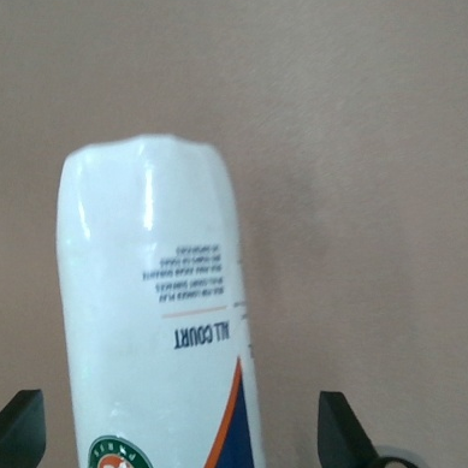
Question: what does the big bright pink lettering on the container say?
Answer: the lettering is actually dark blue, not pink, and it says 'all court'.

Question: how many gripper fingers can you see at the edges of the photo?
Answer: there are two gripper fingers.

Question: How far does the can at x=153, y=310 lie from the point of view of this shot?
Answer: Estimated at 0.156 metres.

Question: Up or down from the gripper's aim in the wrist cam: how far to the can at x=153, y=310?
Answer: About 0.040 metres up.

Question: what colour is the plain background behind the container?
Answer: it's a brownish beige.

